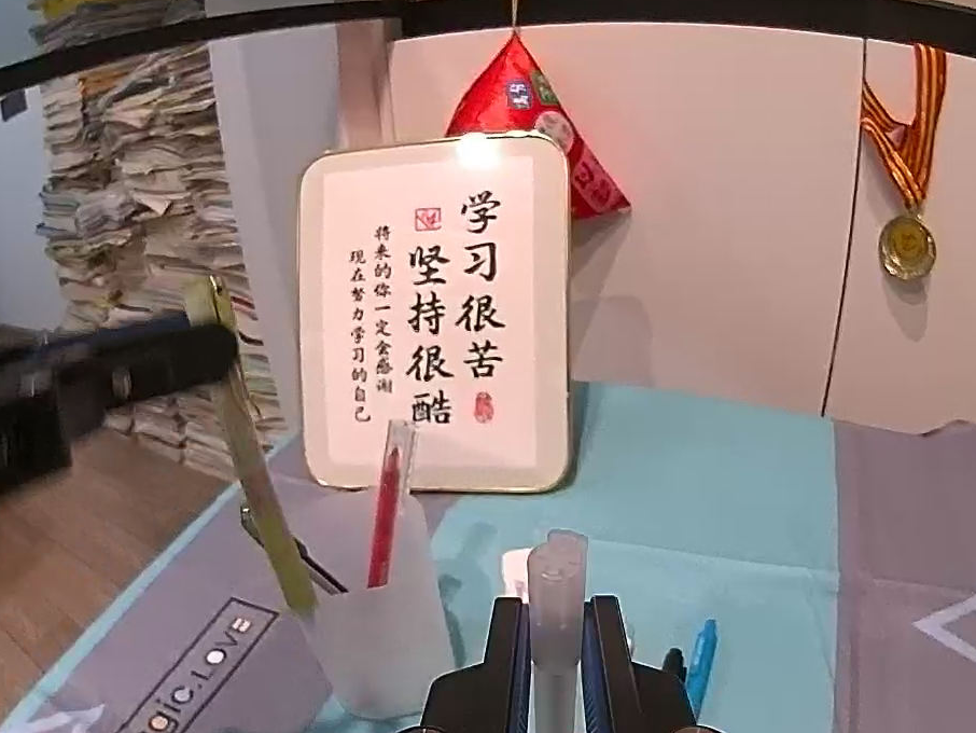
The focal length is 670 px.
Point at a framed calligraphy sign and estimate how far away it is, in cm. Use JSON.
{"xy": [441, 313], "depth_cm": 43.3}
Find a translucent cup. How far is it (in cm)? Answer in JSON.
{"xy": [381, 647], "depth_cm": 27.7}
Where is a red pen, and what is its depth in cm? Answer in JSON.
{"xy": [389, 512], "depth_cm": 29.8}
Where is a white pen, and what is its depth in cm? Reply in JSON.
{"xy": [556, 679], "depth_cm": 11.5}
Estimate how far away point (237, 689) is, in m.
0.32
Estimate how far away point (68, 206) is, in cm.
111.8
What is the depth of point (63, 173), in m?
1.07
